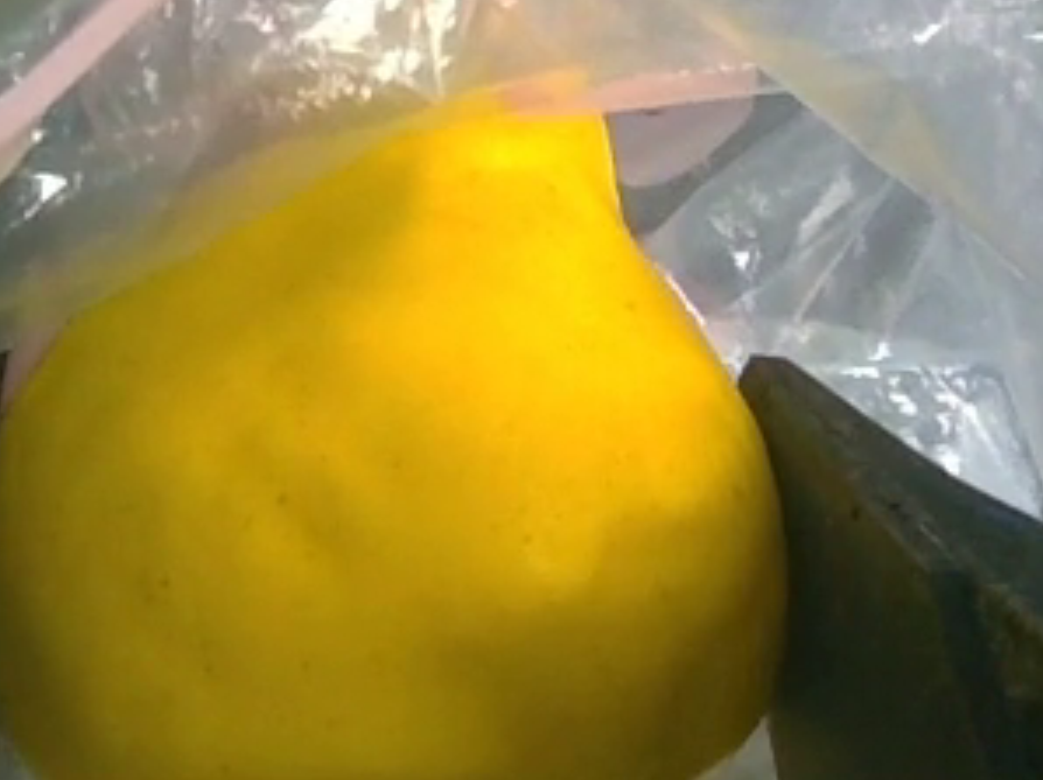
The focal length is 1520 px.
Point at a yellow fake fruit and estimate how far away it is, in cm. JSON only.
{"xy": [386, 536], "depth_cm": 11.2}
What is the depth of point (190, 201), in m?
0.13
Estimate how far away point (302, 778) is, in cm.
11.1
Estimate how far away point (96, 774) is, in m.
0.11
